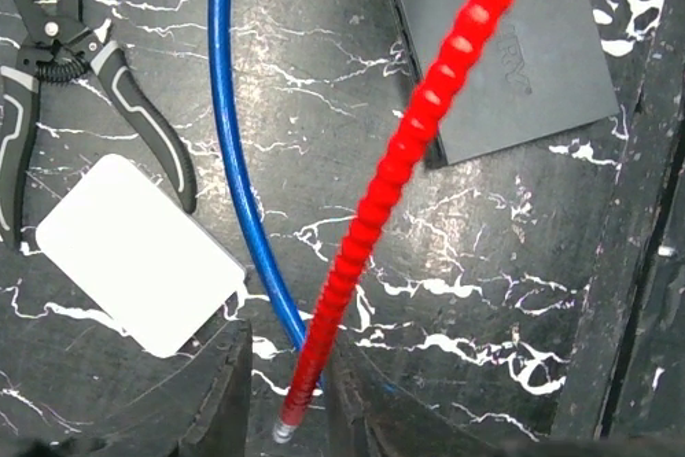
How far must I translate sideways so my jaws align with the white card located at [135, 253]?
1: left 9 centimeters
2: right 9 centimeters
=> 1
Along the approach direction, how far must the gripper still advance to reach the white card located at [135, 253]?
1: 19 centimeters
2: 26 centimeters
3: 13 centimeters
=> 3
